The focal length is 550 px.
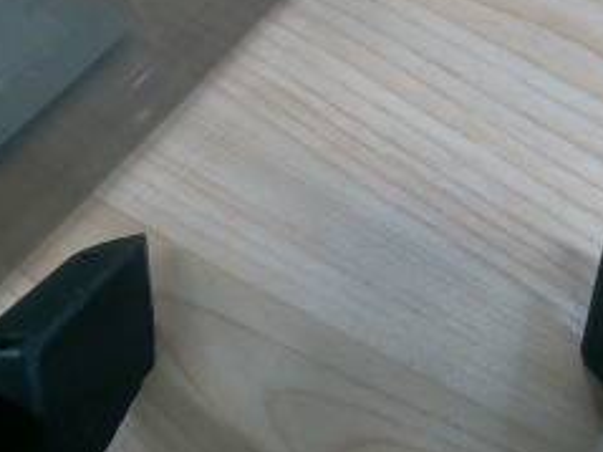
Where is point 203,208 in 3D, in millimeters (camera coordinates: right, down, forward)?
(-21, -4, 116)

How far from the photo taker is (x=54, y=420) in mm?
63

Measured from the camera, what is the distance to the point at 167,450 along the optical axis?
93 mm

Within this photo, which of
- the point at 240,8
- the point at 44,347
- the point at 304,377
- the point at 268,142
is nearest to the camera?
the point at 44,347

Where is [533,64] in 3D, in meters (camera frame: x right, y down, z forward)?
(0.057, -0.039, 0.134)

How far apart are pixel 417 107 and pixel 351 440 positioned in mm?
76

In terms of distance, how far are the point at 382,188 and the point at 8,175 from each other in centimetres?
8.1

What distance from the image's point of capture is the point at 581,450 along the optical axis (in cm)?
9.1

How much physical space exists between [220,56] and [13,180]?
56 mm

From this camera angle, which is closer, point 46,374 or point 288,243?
point 46,374

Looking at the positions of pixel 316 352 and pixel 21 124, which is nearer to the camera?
pixel 316 352

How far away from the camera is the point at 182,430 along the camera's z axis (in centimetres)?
9.4

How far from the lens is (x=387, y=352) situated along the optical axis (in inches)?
3.94

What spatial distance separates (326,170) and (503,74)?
5.1 cm

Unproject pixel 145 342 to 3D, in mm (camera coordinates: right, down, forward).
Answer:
(-27, 20, 96)

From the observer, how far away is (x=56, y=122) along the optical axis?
12.7 centimetres

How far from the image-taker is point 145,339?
0.315 feet

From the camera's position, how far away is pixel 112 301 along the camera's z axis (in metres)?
0.077

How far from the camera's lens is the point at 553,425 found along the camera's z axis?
9.3 cm

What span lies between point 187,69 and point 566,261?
9.6cm

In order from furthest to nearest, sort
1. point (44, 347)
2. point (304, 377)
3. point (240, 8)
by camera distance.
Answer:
1. point (240, 8)
2. point (304, 377)
3. point (44, 347)

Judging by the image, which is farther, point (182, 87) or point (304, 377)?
point (182, 87)
